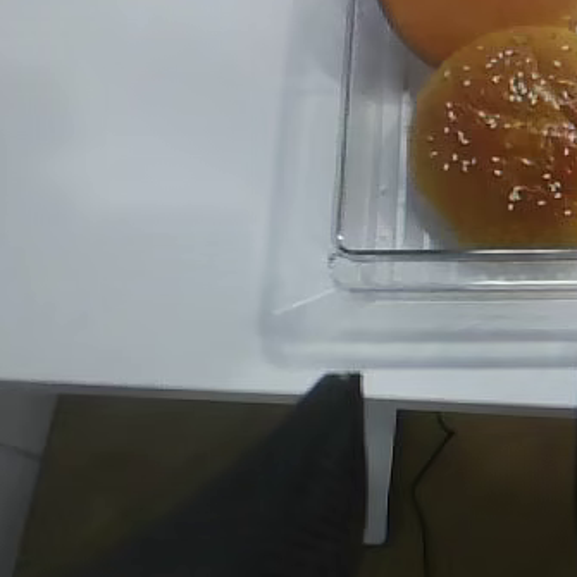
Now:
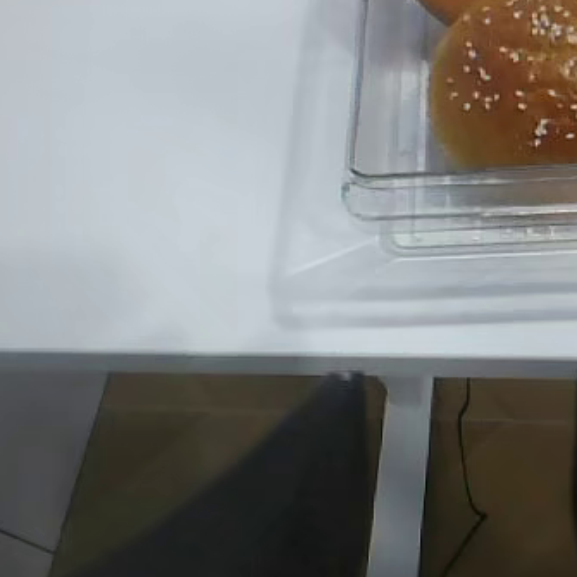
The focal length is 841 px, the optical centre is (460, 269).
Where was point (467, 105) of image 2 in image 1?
[446, 166]
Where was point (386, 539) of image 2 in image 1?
hidden
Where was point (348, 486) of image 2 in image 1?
on the gripper
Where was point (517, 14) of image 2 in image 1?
[496, 78]
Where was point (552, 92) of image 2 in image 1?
[526, 160]
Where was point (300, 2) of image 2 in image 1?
[284, 19]
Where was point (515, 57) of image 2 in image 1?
[493, 123]
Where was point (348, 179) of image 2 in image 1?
[334, 250]
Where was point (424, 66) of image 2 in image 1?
[405, 100]
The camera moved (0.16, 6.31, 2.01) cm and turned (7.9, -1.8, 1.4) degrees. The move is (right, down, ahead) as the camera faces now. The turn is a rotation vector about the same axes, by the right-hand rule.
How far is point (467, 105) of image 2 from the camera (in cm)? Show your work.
In image 1: (446, 166)
Lens distortion: small
With the camera's turn undone = (446, 166) rotated by (-7.9, 1.8, -1.4) degrees = (471, 283)
Parallax in y = 283 - 105 = 178 px
Pixels from centre = 283 - 269 = 14 px
Depth = (focal length * move down - pixels from centre * move ahead) / parallax = (841 * 6.31 - 14 * 2.01) / 178 = (5306.71 - 28.14) / 178 = 5278.57 / 178 = 29.7 cm
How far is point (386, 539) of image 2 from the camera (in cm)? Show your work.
In image 1: hidden, so can't triangulate
Estimated depth: about 112.0 cm
